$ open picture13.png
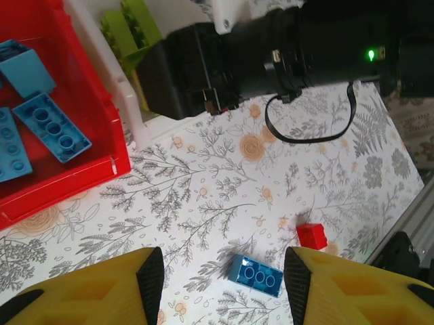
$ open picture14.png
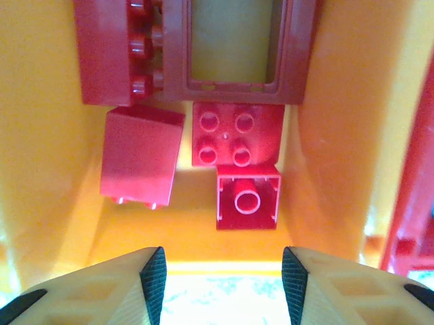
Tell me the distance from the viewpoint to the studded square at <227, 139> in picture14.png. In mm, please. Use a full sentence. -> The studded square at <227, 139> in picture14.png lies at roughly 123 millimeters from the camera.
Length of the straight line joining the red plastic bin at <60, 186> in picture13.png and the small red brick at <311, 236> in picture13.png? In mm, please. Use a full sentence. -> The red plastic bin at <60, 186> in picture13.png and the small red brick at <311, 236> in picture13.png are 301 millimeters apart.
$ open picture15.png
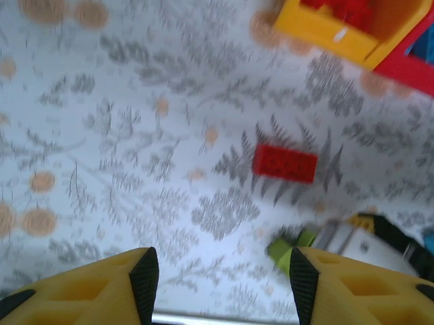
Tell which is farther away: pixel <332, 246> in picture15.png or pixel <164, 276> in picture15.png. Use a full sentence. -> Between pixel <164, 276> in picture15.png and pixel <332, 246> in picture15.png, the one that lies farther from the camera is pixel <164, 276> in picture15.png.
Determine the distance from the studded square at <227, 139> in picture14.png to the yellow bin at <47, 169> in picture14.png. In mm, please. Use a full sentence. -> The direct distance between the studded square at <227, 139> in picture14.png and the yellow bin at <47, 169> in picture14.png works out to 72 millimeters.
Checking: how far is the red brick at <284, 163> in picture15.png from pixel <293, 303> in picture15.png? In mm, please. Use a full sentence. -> The vector from the red brick at <284, 163> in picture15.png to pixel <293, 303> in picture15.png has a length of 174 millimeters.
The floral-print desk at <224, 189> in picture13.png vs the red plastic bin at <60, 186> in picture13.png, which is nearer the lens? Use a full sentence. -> Between the floral-print desk at <224, 189> in picture13.png and the red plastic bin at <60, 186> in picture13.png, the one more in the foreground is the red plastic bin.
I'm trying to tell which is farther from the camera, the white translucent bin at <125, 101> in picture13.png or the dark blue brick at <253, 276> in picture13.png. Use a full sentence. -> Of the white translucent bin at <125, 101> in picture13.png and the dark blue brick at <253, 276> in picture13.png, the more distant from the viewpoint is the dark blue brick.
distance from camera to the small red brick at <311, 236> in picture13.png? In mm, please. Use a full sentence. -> Looking through the camera, the small red brick at <311, 236> in picture13.png is about 354 millimeters away.
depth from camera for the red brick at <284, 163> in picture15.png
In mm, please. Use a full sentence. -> The red brick at <284, 163> in picture15.png has a depth from the camera of 276 millimeters.
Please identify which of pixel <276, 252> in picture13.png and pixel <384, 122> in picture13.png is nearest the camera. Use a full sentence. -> The nearer to the camera, of pixel <276, 252> in picture13.png and pixel <384, 122> in picture13.png, is pixel <276, 252> in picture13.png.
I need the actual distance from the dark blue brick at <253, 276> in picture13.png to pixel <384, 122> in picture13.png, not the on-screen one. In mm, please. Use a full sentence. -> Taking depth into account, the dark blue brick at <253, 276> in picture13.png and pixel <384, 122> in picture13.png are 420 millimeters apart.
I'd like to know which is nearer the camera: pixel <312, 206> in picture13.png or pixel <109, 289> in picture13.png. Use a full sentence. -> Of the two, pixel <312, 206> in picture13.png and pixel <109, 289> in picture13.png, the one nearest the camera is pixel <109, 289> in picture13.png.
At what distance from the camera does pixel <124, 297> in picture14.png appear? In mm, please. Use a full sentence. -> Relative to the camera, pixel <124, 297> in picture14.png sits at a depth of 59 millimeters.
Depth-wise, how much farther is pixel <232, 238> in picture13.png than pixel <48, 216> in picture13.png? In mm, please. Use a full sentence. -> The offset in depth of pixel <232, 238> in picture13.png relative to pixel <48, 216> in picture13.png is 81 millimeters.
